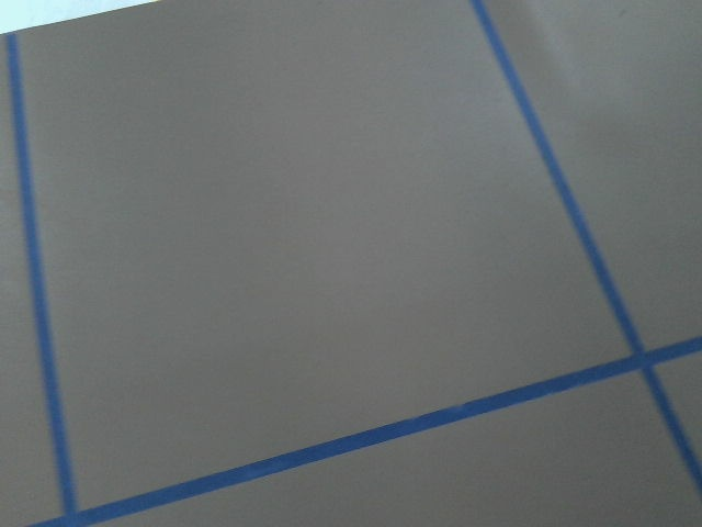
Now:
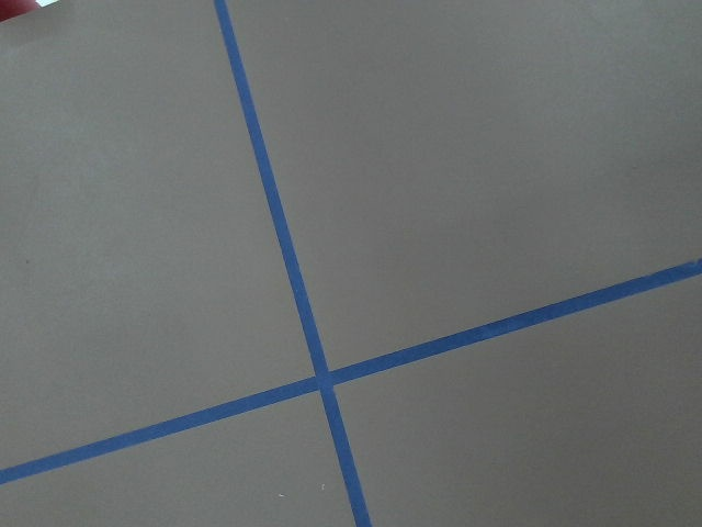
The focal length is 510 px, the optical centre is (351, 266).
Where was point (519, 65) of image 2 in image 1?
[278, 214]
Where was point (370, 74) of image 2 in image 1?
[137, 216]
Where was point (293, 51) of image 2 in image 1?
[65, 189]
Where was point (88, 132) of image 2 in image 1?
out of view
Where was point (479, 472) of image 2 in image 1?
out of view
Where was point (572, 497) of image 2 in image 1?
out of view
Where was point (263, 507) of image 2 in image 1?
out of view
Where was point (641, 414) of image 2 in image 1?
out of view
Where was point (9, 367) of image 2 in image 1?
out of view
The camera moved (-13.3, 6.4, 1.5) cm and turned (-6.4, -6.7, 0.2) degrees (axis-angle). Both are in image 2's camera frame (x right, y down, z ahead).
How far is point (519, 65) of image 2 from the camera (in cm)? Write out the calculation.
Same point in image 1: (278, 214)
Lens distortion: small
Corrected for the turn = (278, 214) rotated by (6.4, 6.7, -0.2) degrees = (337, 156)
Parallax in x = 337 - 519 = -182 px
Pixels from centre = 337 - 351 = -14 px
Depth = (focal length * move right - pixels from centre * move ahead) / parallax = (510 * (-13.3) - (-14) * 1.5) / (-182) = (-6783 - (-21)) / (-182) = -6762 / (-182) = 37.2 cm
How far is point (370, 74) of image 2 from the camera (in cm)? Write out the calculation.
Same point in image 1: (137, 216)
Lens distortion: small
Corrected for the turn = (137, 216) rotated by (6.4, 6.7, -0.2) degrees = (201, 161)
Parallax in x = 201 - 370 = -169 px
Pixels from centre = 201 - 351 = -150 px
Depth = (focal length * move right - pixels from centre * move ahead) / parallax = (510 * (-13.3) - (-150) * 1.5) / (-169) = (-6783 - (-225)) / (-169) = -6558 / (-169) = 38.8 cm
